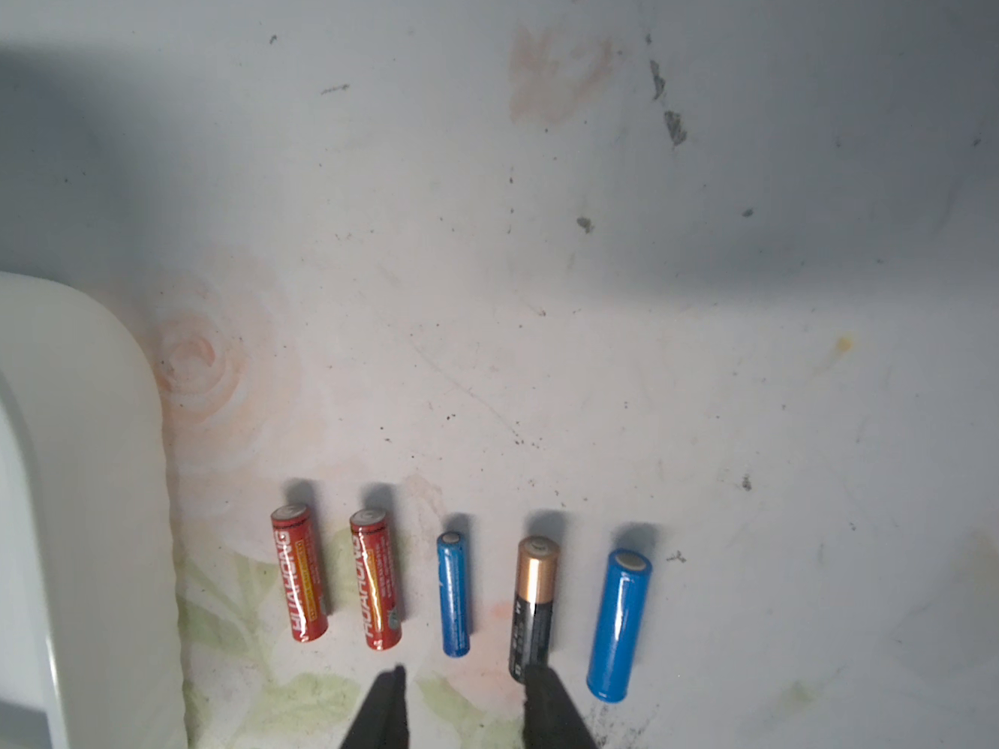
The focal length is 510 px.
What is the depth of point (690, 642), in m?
0.178
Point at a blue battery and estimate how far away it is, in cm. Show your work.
Position in the image: (628, 567)
Edge pixels: (605, 701), (632, 551)
Apparent size = √((632 - 605)² + (701 - 551)²) = 152 px
True size ≈ 5.1 cm
Depth = focal length × true size / apparent size = 510 × 5.1 / 152 = 17.1 cm
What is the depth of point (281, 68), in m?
0.154
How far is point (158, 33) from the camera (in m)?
0.158
